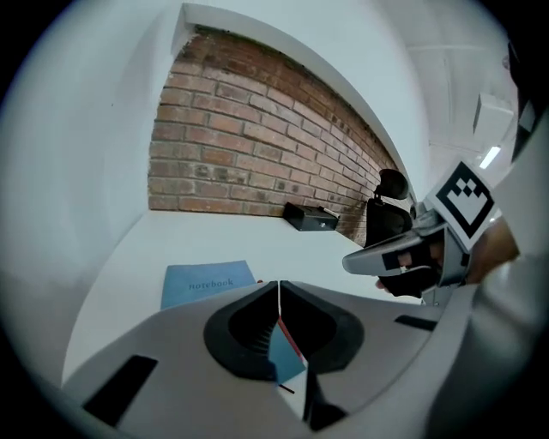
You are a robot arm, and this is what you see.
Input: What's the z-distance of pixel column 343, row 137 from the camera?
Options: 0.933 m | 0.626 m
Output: 0.626 m
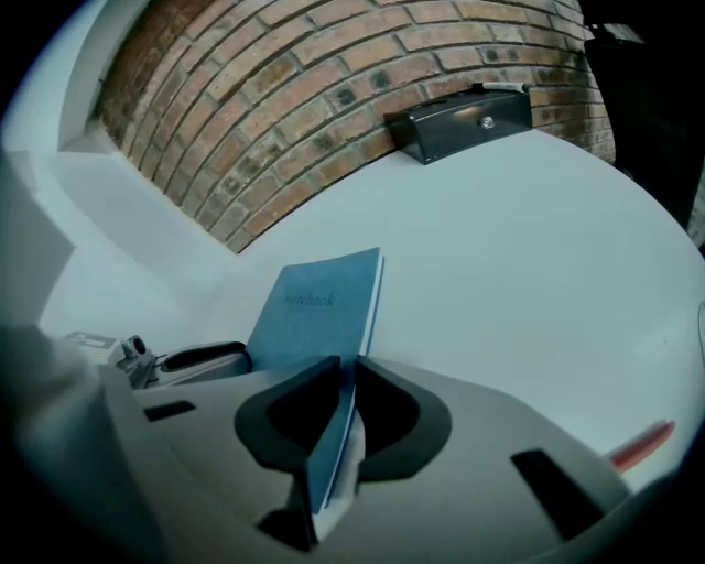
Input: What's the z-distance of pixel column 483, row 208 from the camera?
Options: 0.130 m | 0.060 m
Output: 0.130 m
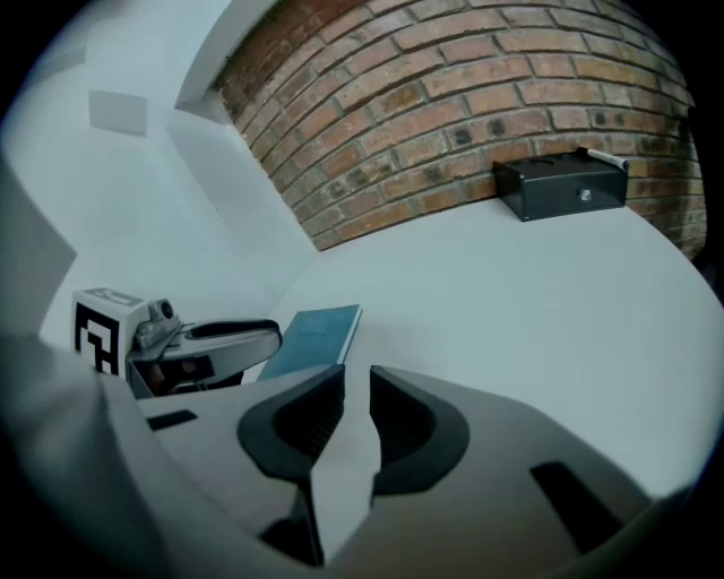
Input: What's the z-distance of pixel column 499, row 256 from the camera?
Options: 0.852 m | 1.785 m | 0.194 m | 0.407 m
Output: 0.194 m
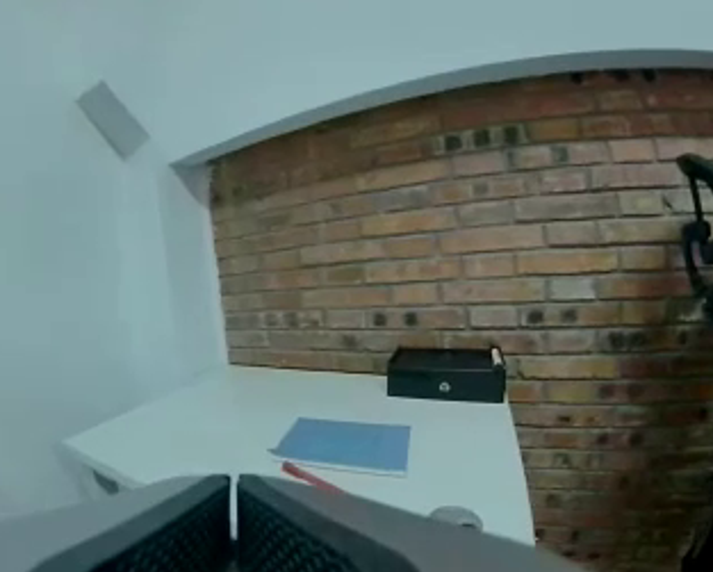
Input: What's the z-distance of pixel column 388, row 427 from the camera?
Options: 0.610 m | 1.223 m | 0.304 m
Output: 0.610 m
